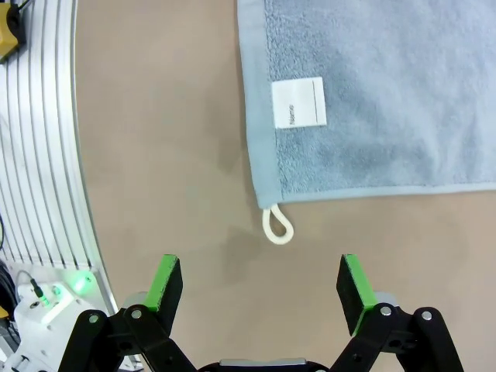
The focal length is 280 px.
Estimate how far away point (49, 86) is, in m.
0.31
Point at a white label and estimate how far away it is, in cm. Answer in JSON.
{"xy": [298, 102], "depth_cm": 18.0}
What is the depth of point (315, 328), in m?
0.23
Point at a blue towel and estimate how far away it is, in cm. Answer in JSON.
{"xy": [405, 67], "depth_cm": 16.8}
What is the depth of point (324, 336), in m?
0.24
